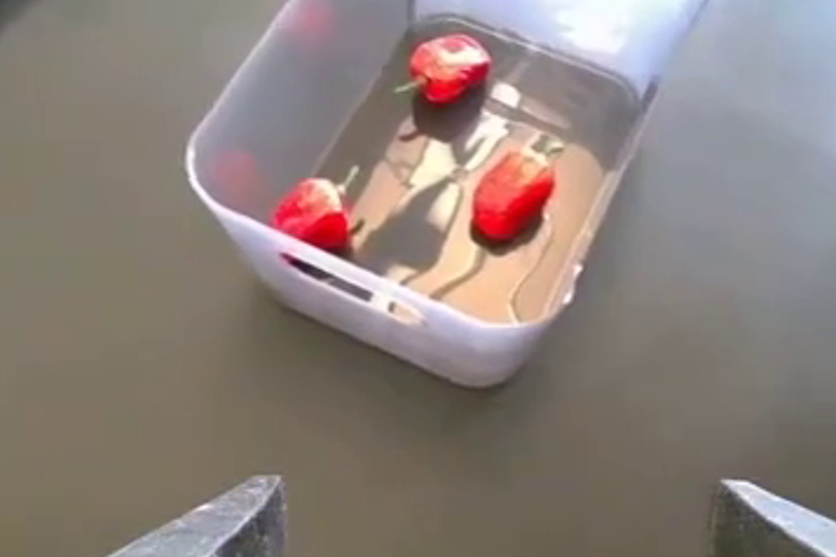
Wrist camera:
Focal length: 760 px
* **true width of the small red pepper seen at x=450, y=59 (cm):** 3.4
